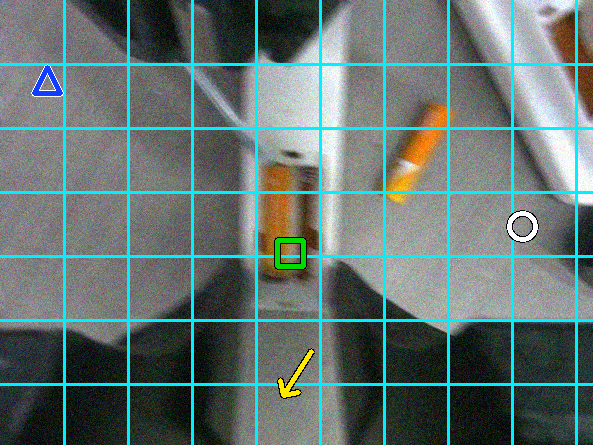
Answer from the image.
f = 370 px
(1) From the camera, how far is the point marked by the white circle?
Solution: I'd say 162 mm.
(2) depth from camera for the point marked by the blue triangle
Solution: I'd estimate 143 mm.
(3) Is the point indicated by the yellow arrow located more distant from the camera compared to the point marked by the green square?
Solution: yes
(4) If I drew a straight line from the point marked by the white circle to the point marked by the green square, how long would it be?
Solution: roughly 106 mm
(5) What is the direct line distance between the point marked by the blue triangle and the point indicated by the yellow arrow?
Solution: It comes to 166 mm.
